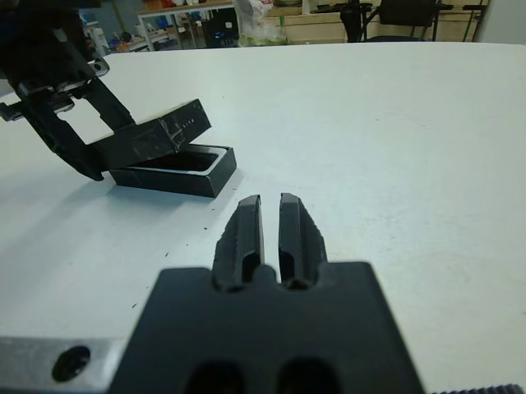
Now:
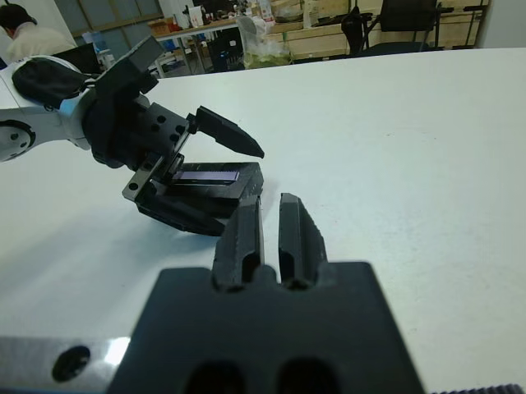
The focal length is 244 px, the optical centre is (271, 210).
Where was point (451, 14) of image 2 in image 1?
[450, 11]
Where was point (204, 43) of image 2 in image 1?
[198, 22]
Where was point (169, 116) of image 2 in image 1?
moved
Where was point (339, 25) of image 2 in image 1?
[338, 13]
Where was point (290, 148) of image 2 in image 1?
[273, 128]
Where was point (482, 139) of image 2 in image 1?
[472, 129]
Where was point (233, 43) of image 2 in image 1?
[228, 24]
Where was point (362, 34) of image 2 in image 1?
[361, 25]
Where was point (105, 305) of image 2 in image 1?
[50, 284]
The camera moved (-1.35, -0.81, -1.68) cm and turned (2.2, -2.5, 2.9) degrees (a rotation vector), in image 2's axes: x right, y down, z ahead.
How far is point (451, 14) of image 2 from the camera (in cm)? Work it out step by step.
Same point in image 1: (450, 11)
Lens distortion: too large to triangulate
Depth ≈ 172.4 cm
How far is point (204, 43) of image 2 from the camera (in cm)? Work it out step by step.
Same point in image 1: (198, 22)
Lens distortion: small
Corrected for the turn = (198, 22) rotated by (-2.2, 2.5, -2.9) degrees = (203, 42)
Shift in x = 203 − 204 = -1 px, too small to triangulate
Depth ≈ 357.1 cm
